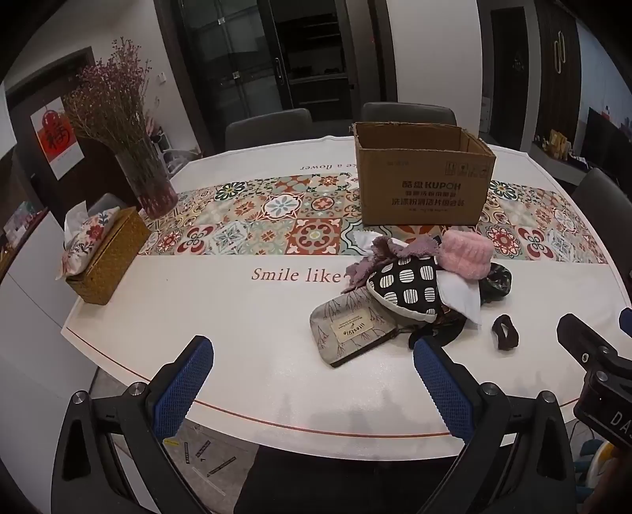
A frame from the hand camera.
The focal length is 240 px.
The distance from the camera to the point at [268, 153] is 789 mm.
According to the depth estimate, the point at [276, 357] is 303 mm from the camera.
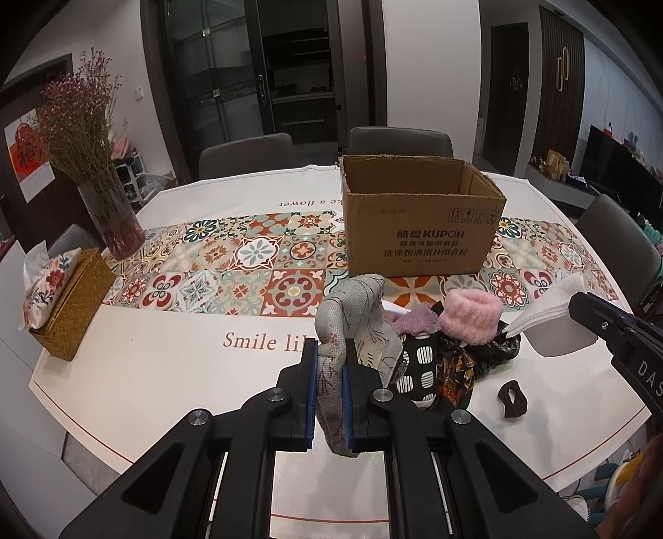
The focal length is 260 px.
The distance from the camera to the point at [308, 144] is 3272 mm.
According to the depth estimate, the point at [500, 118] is 2266 mm from the camera.
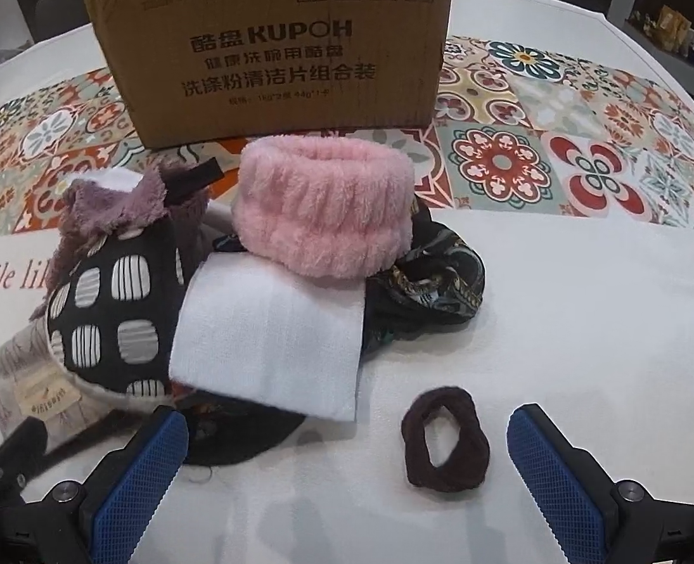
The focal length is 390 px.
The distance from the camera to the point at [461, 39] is 392 mm.
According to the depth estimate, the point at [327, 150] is 183 mm from the camera.
